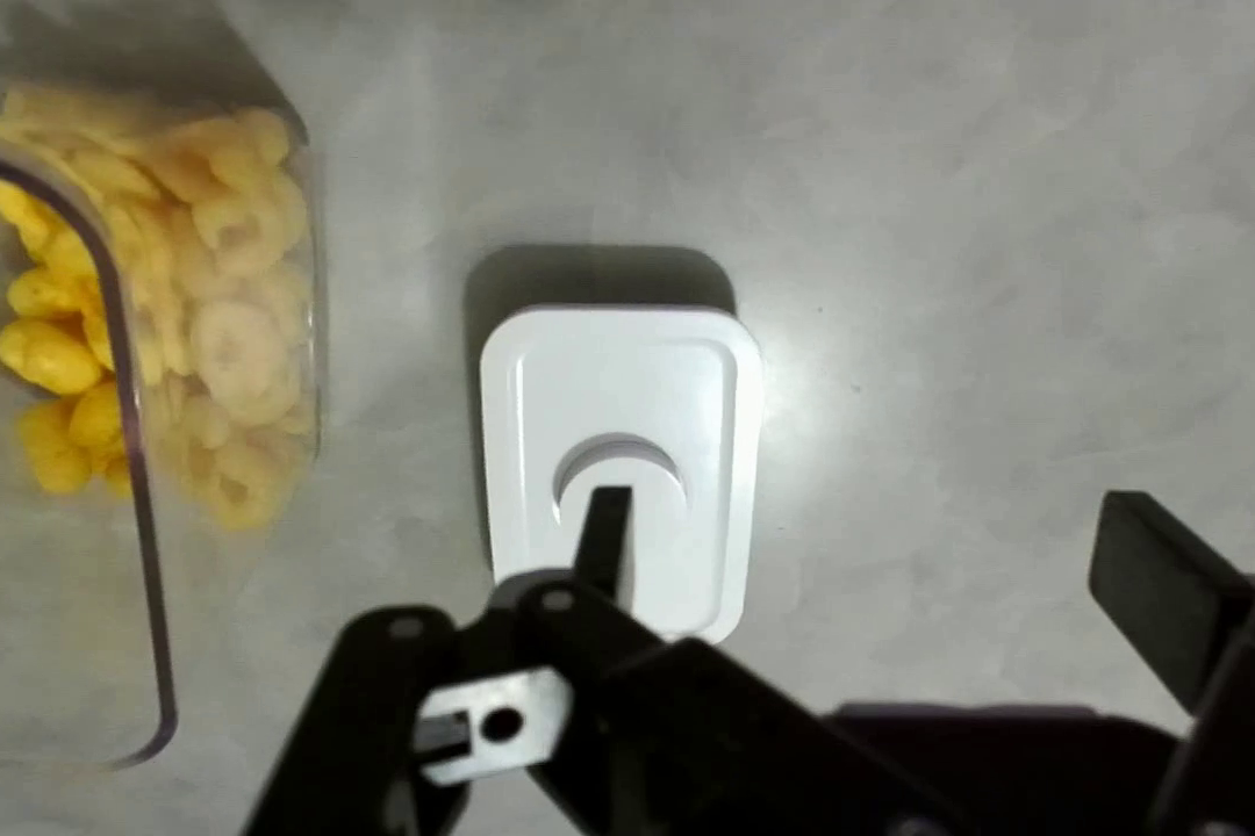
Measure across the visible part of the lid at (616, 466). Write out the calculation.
Real span ≈ 10.8 cm
Opposite edges: (484, 455), (754, 479)
Span in the image = √((754 − 484)² + (479 − 455)²) = 271 px
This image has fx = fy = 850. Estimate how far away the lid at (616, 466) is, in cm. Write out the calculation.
Depth = focal length × real span ÷ span in the image = 850 × 10.8 ÷ 271 = 33.9 cm
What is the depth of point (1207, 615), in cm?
12.6
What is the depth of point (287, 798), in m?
0.080
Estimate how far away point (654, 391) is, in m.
0.341
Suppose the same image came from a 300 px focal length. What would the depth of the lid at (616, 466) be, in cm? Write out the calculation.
Depth = focal length × real span ÷ span in the image = 300 × 10.8 ÷ 271 = 12.0 cm
